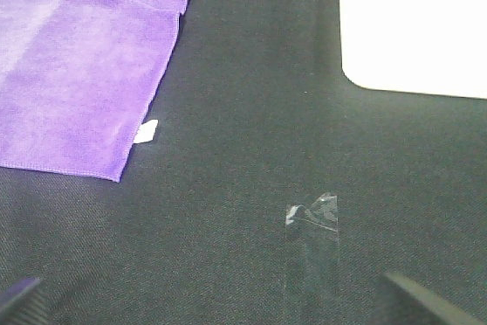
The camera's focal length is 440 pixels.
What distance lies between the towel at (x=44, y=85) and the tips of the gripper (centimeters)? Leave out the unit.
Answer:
43.4
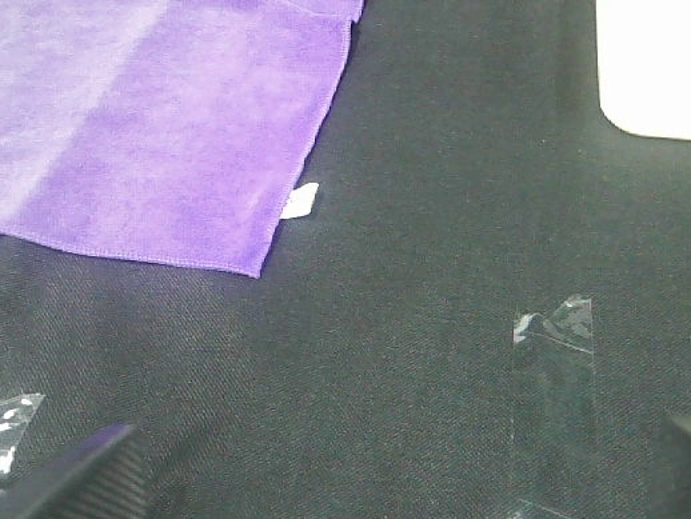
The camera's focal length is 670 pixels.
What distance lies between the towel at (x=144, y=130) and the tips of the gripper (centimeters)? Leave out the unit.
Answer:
43.4
